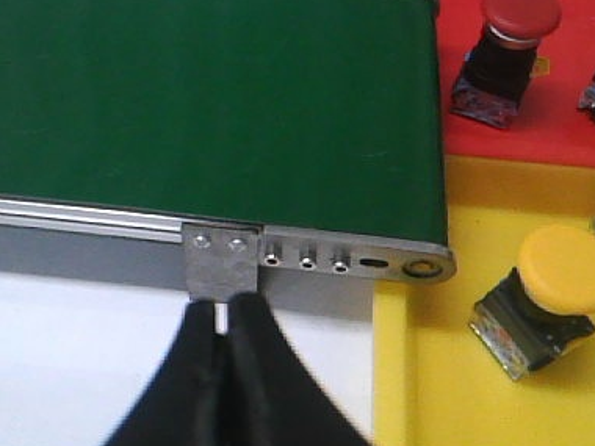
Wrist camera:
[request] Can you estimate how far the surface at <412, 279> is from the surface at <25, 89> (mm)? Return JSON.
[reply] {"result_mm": 197}
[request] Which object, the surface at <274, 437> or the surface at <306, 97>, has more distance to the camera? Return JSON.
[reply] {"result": "surface at <306, 97>"}
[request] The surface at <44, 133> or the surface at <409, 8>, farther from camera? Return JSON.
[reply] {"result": "surface at <409, 8>"}
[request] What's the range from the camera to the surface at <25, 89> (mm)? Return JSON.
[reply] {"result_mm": 350}
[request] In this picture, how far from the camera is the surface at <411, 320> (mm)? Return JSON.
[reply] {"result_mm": 368}
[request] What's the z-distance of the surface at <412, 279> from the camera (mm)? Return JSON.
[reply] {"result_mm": 335}
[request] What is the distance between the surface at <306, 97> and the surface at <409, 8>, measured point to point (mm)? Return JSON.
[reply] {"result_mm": 80}
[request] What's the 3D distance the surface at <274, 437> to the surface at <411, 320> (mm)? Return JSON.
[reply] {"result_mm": 295}
